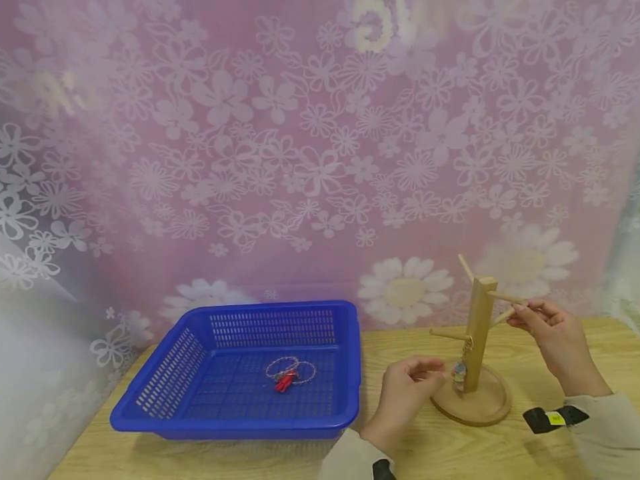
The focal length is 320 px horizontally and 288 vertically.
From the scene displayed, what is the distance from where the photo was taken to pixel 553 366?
1.292 feet

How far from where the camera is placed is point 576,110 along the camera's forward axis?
0.44 m

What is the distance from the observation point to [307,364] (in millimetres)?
605

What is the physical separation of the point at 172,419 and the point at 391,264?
461mm

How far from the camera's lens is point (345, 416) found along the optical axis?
41.4 cm

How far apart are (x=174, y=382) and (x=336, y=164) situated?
49.3 cm

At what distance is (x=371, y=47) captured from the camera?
1.313 feet

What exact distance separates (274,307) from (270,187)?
0.27 m

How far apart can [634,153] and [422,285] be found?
1.310ft

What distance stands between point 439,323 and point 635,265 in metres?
0.37

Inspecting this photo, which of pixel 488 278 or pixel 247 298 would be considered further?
pixel 247 298

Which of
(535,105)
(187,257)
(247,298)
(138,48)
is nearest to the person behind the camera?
(138,48)

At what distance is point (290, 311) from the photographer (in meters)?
0.64

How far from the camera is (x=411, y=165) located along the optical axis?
0.48 m

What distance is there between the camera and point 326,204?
20.30 inches

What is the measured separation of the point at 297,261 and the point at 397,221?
0.19m

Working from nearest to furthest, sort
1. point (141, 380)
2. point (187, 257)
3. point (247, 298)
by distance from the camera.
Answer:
point (141, 380) → point (187, 257) → point (247, 298)

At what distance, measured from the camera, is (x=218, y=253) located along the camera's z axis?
58.6 cm

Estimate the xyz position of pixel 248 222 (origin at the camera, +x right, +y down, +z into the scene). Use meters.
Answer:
(-0.120, -0.033, 0.546)

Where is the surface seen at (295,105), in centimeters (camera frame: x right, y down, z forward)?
(-3.3, -20.4, 44.1)

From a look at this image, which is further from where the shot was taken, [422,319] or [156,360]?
[422,319]

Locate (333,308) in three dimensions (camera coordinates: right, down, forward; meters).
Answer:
(0.026, 0.146, 0.616)

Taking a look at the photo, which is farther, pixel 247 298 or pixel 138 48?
pixel 247 298
